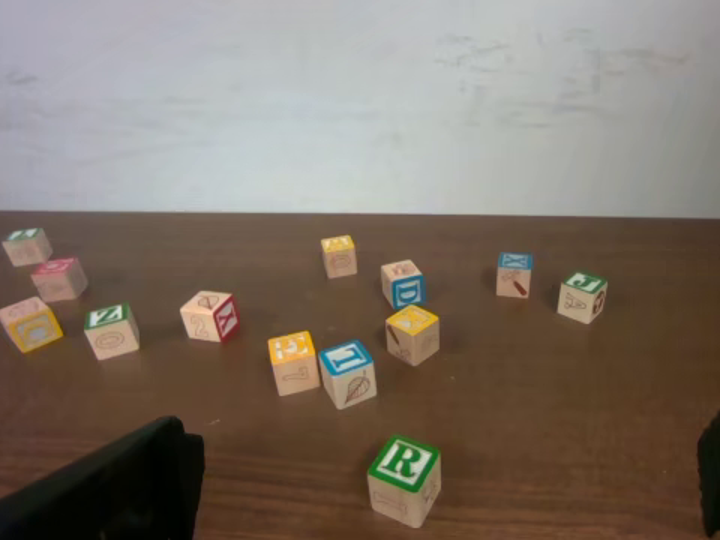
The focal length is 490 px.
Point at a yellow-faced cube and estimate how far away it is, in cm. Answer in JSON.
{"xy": [27, 317], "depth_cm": 39.3}
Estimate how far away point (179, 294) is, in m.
0.472
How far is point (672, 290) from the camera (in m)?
0.462
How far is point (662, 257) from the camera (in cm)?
52.0
